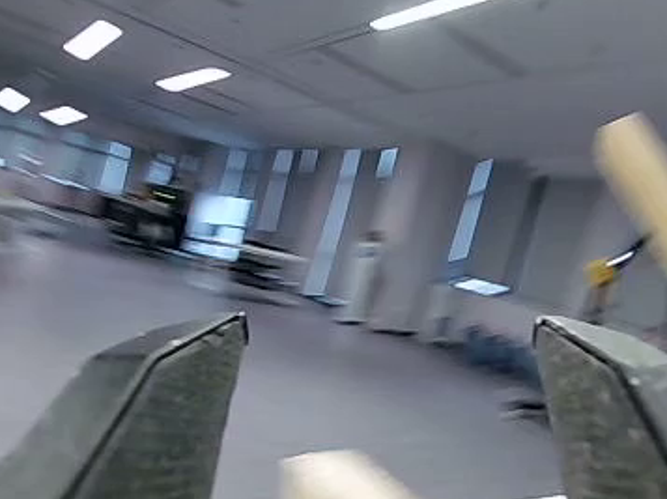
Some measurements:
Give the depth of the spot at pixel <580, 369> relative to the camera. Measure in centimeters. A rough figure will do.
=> 7
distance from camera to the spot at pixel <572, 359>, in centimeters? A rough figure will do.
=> 7
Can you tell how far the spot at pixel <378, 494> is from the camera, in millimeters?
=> 148
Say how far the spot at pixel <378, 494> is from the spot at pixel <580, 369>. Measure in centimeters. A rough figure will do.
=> 9
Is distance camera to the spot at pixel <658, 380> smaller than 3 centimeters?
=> no
